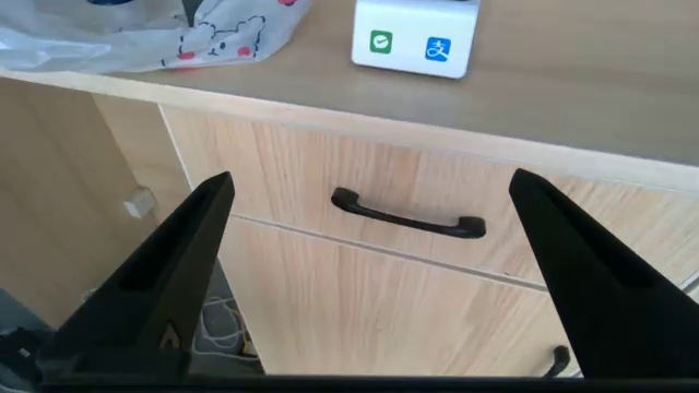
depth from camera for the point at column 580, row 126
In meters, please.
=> 0.185 m
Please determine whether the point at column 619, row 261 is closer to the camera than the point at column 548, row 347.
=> Yes
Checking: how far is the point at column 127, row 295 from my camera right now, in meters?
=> 0.069 m
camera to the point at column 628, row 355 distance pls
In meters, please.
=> 0.071 m
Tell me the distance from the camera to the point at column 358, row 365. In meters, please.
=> 0.436 m
